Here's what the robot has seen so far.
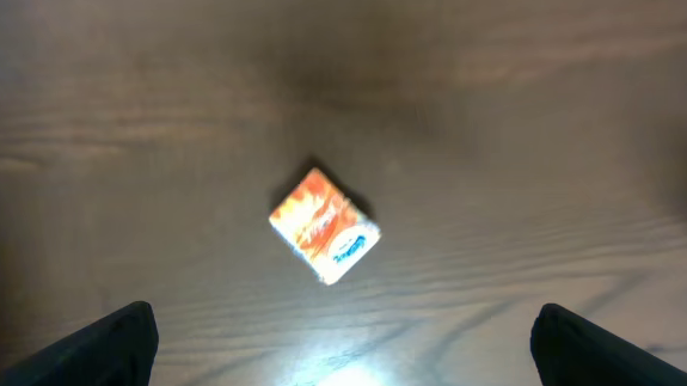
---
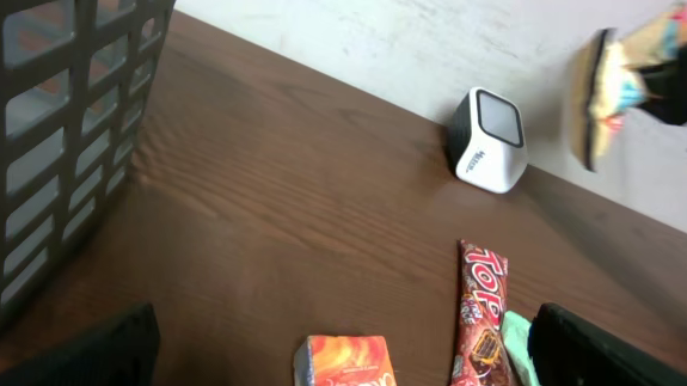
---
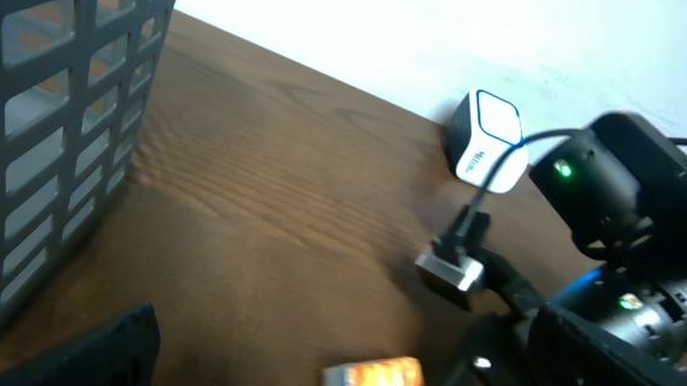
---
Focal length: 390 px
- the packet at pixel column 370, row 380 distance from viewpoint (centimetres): 21.6
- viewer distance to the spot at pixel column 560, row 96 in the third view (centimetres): 57.9
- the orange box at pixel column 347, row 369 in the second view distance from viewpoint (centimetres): 22.0
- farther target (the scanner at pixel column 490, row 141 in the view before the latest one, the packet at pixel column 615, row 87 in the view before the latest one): scanner
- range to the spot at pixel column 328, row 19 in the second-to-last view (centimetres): 52.2
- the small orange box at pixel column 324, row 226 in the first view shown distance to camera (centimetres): 28.9
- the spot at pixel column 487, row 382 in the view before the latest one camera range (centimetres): 27.4
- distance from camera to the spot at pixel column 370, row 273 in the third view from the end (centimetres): 31.3
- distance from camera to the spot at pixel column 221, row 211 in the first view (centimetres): 31.5
